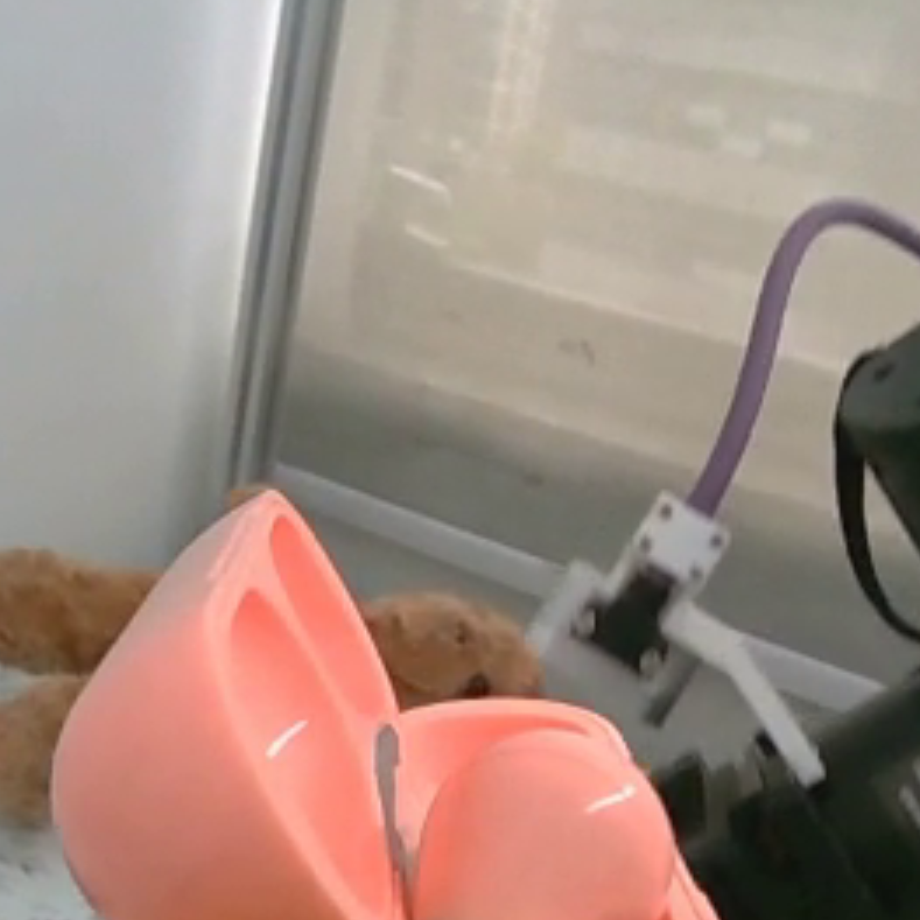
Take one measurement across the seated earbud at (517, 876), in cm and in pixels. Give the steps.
Actual size: about 1.5 cm
Endpoints: (414, 876), (669, 876)
Size in pixels = 669 - 414 = 255 px
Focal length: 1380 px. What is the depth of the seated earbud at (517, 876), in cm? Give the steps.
Distance = focal length * actual size / size in pixels = 1380 * 1.5 / 255 = 8.1 cm
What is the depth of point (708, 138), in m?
0.875
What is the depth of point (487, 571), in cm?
100.9
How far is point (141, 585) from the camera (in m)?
0.721
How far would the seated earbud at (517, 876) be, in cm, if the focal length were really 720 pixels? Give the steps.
Distance = focal length * actual size / size in pixels = 720 * 1.5 / 255 = 4.2 cm
